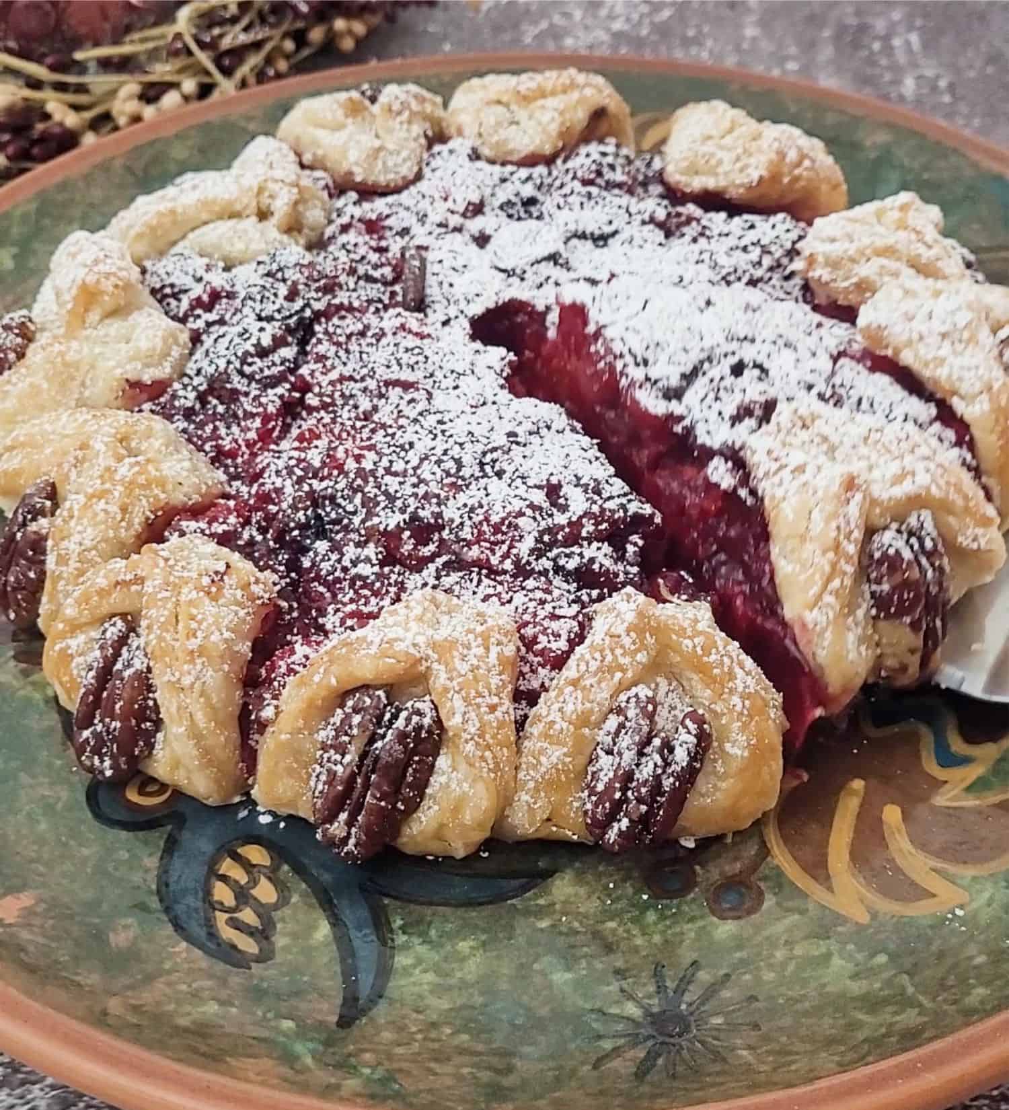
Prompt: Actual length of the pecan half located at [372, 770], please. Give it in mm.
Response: About 30 mm

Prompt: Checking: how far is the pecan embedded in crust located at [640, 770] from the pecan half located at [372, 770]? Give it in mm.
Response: About 49 mm

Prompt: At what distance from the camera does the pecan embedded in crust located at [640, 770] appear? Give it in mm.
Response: About 355 mm

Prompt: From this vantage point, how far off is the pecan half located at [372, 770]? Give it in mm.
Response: About 356 mm

